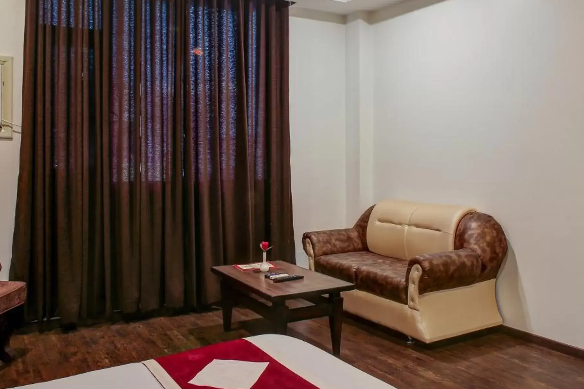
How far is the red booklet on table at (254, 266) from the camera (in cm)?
390.4
